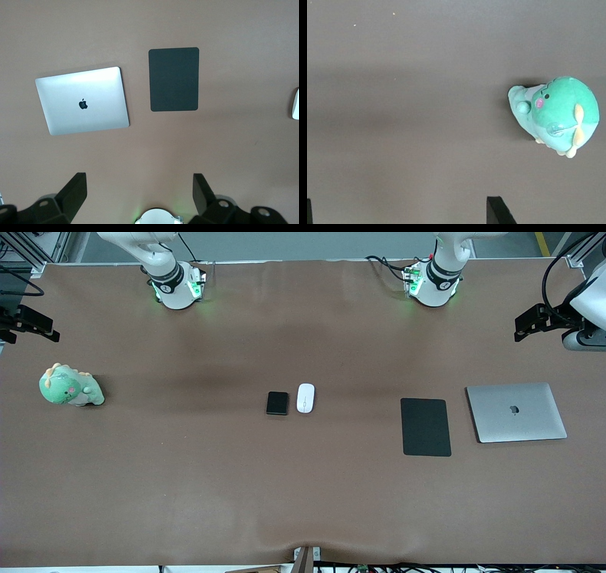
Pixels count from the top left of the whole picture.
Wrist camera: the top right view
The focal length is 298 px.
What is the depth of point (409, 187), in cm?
68.9
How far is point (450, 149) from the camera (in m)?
0.665
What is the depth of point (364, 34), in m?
0.613
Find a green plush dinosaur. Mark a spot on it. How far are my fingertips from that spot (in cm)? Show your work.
Where the fingertips would meet: at (399, 202), depth ~ 16.4 cm
Green plush dinosaur: at (555, 114), depth ~ 46.8 cm
Ahead = object depth - fingertip depth = 46.8 - 16.4 = 30.4 cm
Right of the fingertips ~ 22.6 cm
Down from the fingertips ~ -2.9 cm
Distance = sqrt(ahead**2 + right**2 + down**2) = sqrt(30.4**2 + 22.6**2 + (-2.9)**2) = 38.0 cm
